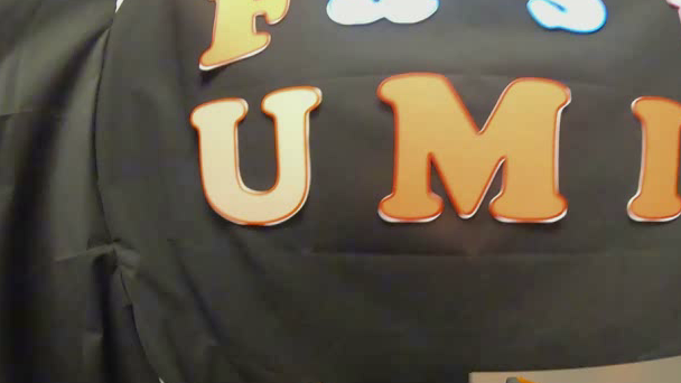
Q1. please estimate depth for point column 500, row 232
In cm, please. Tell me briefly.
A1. About 62.2 cm.

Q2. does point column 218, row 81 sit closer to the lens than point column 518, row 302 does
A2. no

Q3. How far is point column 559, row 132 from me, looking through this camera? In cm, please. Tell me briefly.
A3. About 57.8 cm from the camera.

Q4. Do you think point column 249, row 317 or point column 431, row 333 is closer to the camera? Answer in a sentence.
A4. Point column 431, row 333 is closest.

